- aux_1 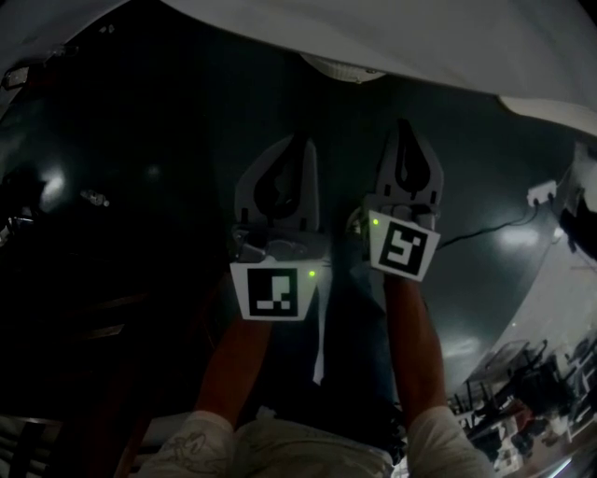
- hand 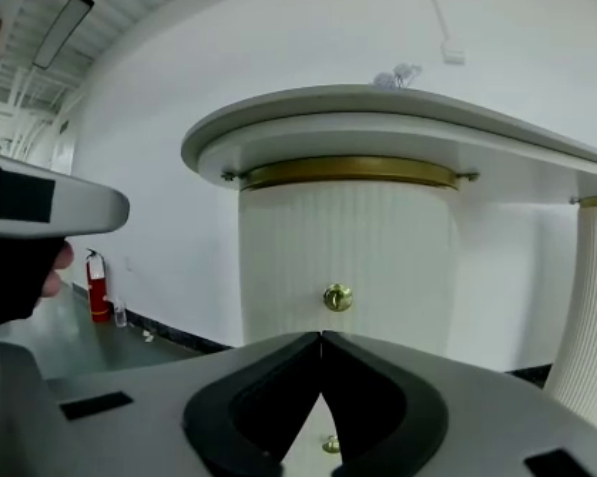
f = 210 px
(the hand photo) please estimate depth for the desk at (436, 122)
Around 0.136 meters.
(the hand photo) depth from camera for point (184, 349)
Depth: 0.997 meters.
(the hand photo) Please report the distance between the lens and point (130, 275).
That's 1.177 meters.
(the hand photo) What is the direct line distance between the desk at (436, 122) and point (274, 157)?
I'd say 0.154 meters.
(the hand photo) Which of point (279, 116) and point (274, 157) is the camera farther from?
Point (274, 157) is farther.
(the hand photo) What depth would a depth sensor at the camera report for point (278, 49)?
Depth: 0.788 meters.
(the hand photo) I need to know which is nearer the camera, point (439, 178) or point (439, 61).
It's point (439, 178).
